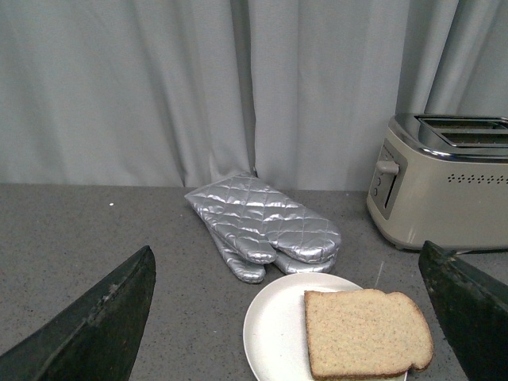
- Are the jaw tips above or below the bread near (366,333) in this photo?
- In the photo, the jaw tips are above the bread near (366,333).
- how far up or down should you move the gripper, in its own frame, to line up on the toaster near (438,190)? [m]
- It's 0.148 m down in the gripper's frame.
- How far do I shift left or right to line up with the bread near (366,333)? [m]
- Should be 0.122 m right.
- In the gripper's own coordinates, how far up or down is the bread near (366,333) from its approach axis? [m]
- It's 0.258 m down in the gripper's frame.
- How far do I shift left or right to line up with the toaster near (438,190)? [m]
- Should be 0.250 m right.
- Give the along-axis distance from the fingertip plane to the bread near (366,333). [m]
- Roughly 0.159 m.
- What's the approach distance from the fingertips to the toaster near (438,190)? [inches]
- It's 12.1 in.
